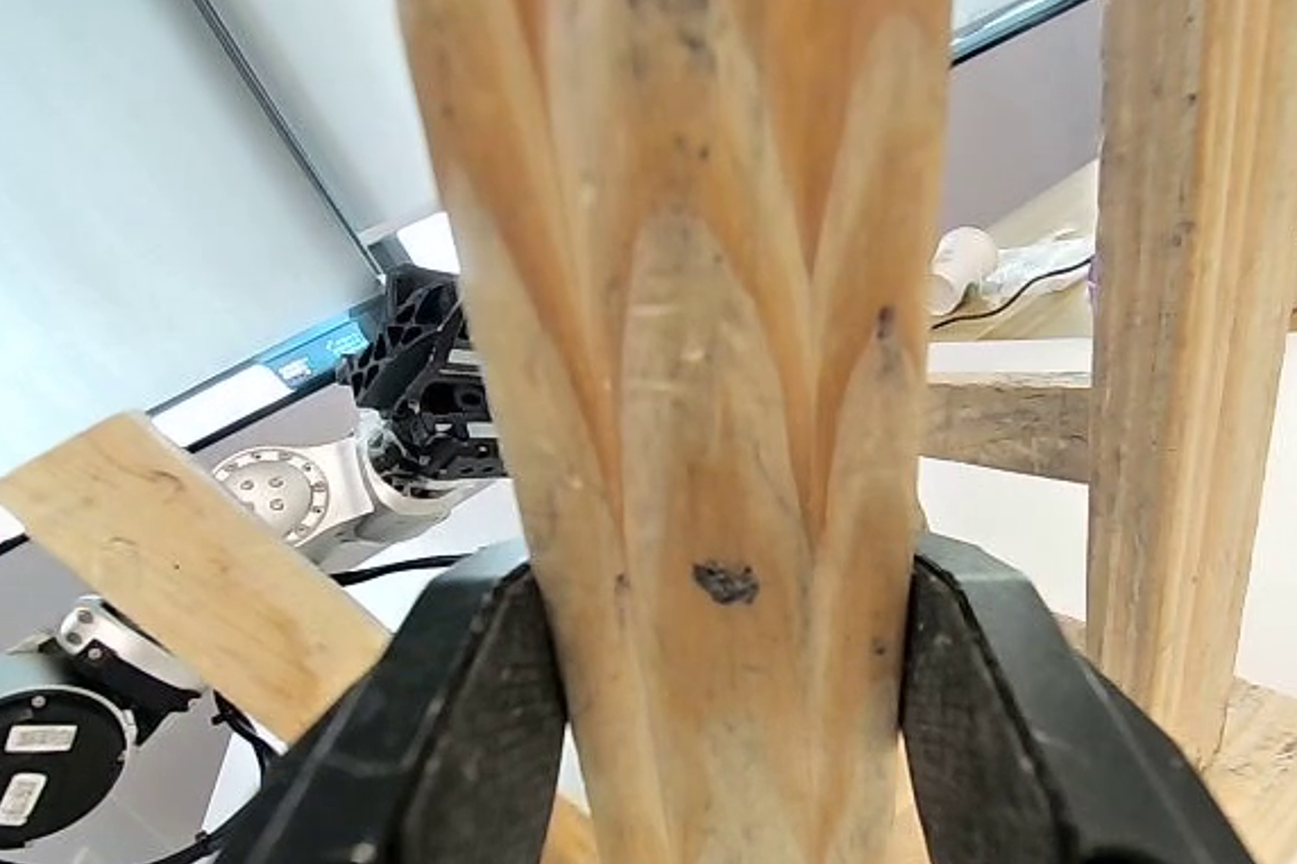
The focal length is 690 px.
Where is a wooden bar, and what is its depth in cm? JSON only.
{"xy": [1211, 35], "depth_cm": 9.1}
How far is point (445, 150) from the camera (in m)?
0.062
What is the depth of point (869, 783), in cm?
8.8
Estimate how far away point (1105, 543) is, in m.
0.142
